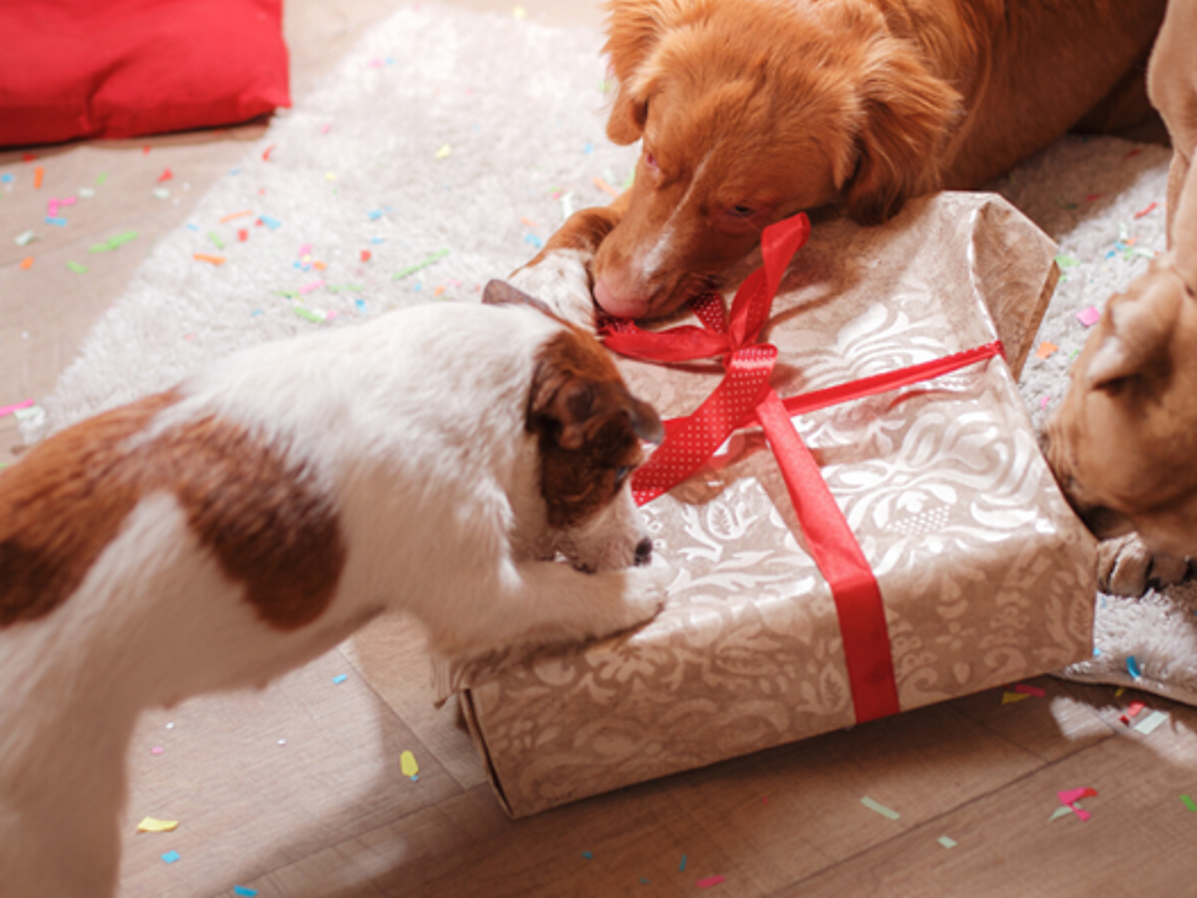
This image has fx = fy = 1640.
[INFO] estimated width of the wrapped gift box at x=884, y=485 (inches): 11
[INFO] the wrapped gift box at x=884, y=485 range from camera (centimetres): 96
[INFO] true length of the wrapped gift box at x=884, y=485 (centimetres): 44
